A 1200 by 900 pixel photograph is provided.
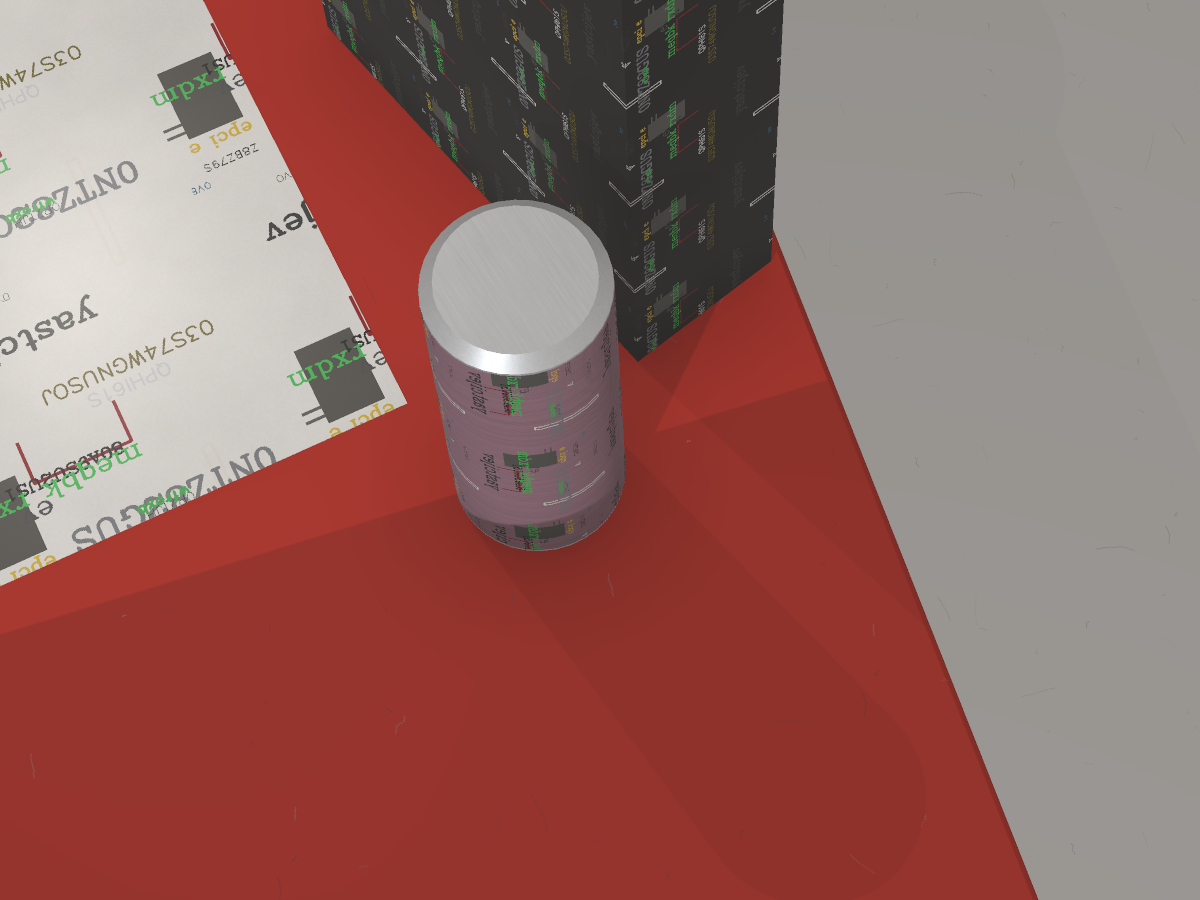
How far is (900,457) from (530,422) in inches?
41.74

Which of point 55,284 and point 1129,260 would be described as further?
point 1129,260

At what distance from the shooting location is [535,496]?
84.4 cm

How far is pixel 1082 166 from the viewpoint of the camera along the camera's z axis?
6.287 feet

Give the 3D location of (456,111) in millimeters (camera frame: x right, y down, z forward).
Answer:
(-45, -106, 903)

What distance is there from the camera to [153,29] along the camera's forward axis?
96.8cm

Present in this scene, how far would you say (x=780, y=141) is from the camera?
76.04 inches

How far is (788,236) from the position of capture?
6.240 ft

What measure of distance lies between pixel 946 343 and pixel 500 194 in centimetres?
98.0

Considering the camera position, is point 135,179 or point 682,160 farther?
point 135,179

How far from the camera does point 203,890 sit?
84.7 centimetres

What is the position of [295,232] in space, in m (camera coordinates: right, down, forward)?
(-0.099, -0.070, 0.935)

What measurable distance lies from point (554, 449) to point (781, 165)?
3.714 feet

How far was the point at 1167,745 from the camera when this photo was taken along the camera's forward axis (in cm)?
175.3

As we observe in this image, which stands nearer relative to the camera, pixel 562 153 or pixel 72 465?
pixel 562 153

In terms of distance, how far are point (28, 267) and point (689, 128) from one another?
0.811ft

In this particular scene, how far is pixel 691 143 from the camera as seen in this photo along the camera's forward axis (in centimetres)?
81.4

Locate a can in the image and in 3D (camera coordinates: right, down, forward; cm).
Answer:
(526, 371), at (-2.0, -2.1, 76.8)
